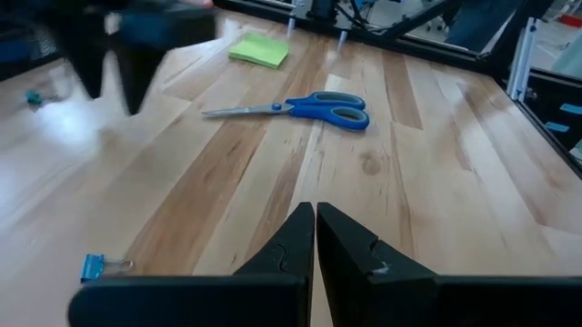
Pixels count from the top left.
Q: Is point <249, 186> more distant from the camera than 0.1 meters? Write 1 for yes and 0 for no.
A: 1
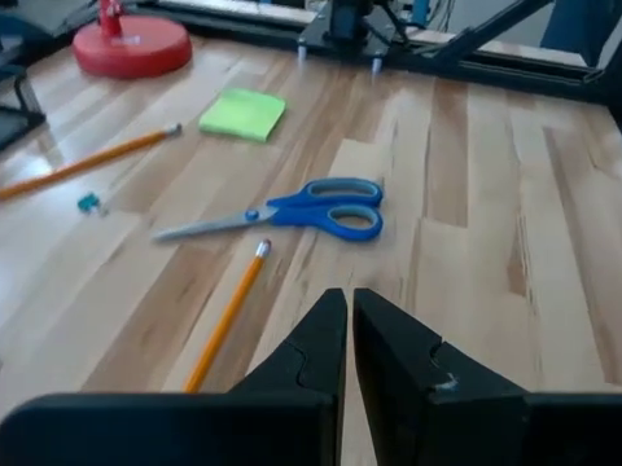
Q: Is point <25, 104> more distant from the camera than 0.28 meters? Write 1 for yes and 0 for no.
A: 1
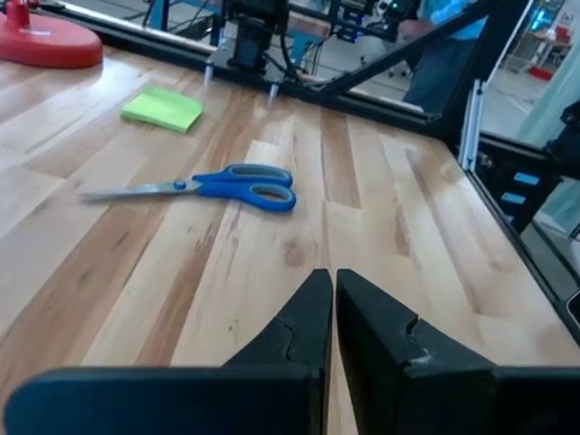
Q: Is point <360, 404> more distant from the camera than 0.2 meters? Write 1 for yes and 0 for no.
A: 0
